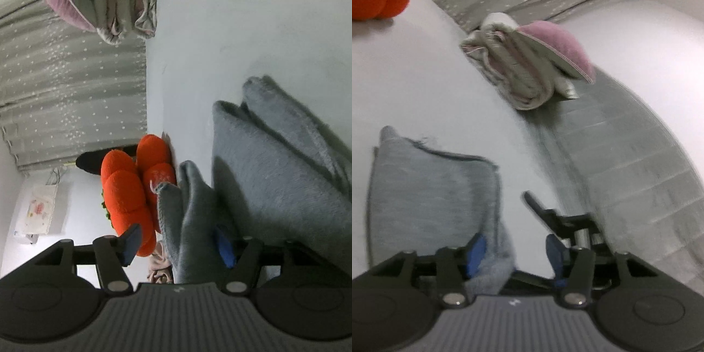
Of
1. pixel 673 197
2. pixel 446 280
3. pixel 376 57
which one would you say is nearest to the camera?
pixel 446 280

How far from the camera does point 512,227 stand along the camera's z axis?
14.09 inches

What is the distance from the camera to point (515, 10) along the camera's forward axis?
1.507m

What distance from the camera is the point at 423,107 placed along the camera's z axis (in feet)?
0.918

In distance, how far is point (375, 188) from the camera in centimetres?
14.1

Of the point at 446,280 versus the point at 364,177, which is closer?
the point at 446,280

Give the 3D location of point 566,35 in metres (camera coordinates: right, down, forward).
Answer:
(0.174, -0.605, 0.726)

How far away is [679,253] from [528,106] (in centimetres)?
89.3

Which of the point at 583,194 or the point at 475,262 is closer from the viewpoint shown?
the point at 475,262

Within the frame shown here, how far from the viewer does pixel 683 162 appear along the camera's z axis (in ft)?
2.278

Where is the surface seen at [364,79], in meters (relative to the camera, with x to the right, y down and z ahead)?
(-0.203, -0.127, 0.177)

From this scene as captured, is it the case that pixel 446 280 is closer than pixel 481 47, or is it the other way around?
pixel 446 280

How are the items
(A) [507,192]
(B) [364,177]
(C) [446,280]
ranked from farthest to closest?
(A) [507,192] > (B) [364,177] > (C) [446,280]

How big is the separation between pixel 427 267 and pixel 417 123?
0.763 feet

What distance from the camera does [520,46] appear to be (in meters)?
0.743

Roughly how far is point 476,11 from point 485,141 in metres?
1.767

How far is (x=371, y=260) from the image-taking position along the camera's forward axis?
0.357 ft

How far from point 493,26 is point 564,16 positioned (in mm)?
1537

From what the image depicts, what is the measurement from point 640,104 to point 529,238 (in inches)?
36.30

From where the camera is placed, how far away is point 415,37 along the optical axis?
0.366 m

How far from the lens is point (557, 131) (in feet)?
3.116

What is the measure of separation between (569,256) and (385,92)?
0.922ft

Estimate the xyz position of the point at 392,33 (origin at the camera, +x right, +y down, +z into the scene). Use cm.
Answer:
(-26.5, -29.4, 27.4)
